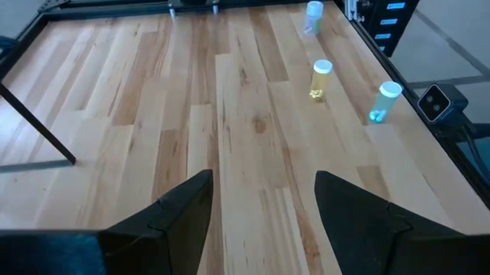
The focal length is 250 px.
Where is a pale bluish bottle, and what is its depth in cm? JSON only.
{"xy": [313, 17], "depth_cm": 51.0}
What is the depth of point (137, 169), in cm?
34.1
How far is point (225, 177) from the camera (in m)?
0.331
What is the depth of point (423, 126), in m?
0.375
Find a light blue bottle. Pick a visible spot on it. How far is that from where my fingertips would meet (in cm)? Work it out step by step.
Where the fingertips would meet: at (269, 182), depth ~ 11.0 cm
Light blue bottle: at (386, 102), depth ~ 35.2 cm
Ahead = object depth - fingertip depth = 35.2 - 11.0 = 24.2 cm
Right of the fingertips ~ 18.9 cm
Down from the fingertips ~ -7.2 cm
Total distance = sqrt(ahead**2 + right**2 + down**2) = sqrt(24.2**2 + 18.9**2 + (-7.2)**2) = 31.5 cm
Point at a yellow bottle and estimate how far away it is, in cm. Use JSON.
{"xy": [320, 80], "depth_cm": 39.0}
